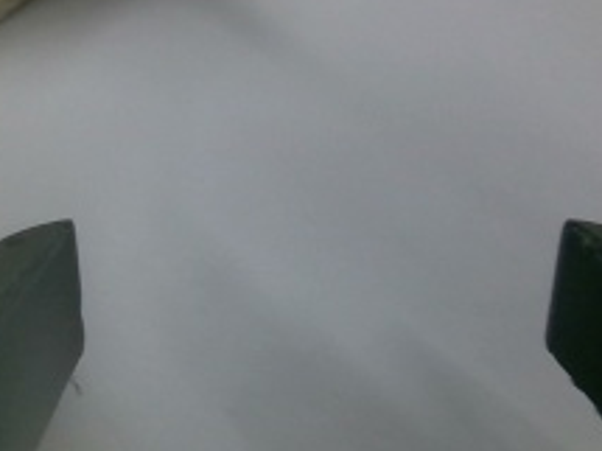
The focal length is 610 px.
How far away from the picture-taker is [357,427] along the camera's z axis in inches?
5.10

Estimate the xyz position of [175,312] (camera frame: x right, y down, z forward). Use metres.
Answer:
(-0.030, 0.020, 0.143)

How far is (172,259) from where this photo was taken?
15.0 centimetres

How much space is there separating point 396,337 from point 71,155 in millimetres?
100

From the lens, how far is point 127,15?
0.196m

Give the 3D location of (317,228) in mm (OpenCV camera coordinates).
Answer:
(4, 1, 155)

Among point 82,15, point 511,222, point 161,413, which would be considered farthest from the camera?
point 82,15

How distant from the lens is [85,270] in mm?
148

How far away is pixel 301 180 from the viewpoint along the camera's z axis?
163mm

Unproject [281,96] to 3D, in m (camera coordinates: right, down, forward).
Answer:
(-0.006, -0.038, 0.178)

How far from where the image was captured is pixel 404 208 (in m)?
0.158

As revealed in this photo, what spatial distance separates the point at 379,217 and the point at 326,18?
0.248 ft

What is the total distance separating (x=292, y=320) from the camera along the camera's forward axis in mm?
142

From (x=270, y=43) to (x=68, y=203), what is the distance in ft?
0.260

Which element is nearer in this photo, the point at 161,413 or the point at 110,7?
the point at 161,413

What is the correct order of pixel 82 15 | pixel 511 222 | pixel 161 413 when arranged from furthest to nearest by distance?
pixel 82 15, pixel 511 222, pixel 161 413

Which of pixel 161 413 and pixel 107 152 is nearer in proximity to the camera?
pixel 161 413

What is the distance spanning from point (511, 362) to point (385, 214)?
4.6 centimetres

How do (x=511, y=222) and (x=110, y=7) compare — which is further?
(x=110, y=7)

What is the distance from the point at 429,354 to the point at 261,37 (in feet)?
0.361

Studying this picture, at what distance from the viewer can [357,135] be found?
0.170 metres

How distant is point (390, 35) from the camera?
191mm

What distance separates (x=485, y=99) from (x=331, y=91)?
44mm
